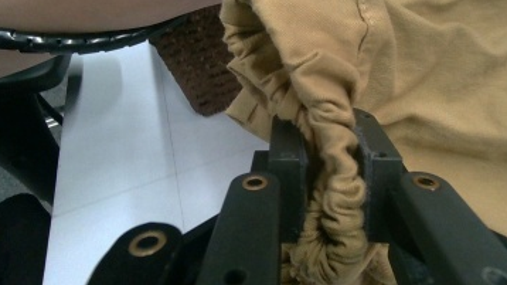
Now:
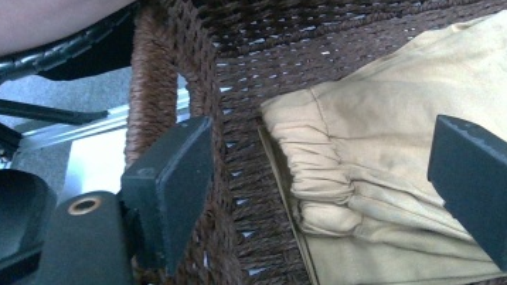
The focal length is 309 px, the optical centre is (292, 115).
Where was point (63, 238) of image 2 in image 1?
on the gripper
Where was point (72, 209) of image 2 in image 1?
on the gripper
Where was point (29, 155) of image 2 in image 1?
out of view
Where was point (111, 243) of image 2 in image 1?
on the gripper
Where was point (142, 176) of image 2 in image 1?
on the gripper
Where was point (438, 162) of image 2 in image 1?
on the gripper
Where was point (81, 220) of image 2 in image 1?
on the gripper
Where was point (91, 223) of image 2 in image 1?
on the gripper
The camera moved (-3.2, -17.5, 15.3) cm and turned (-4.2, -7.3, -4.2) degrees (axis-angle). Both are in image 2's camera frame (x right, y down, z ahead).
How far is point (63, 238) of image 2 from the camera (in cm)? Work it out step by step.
Match in image 1: it moves with the camera, so can't triangulate
Estimated depth ≈ 5.2 cm
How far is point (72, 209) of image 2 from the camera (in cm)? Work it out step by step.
Match in image 1: it moves with the camera, so can't triangulate
Estimated depth ≈ 6.0 cm
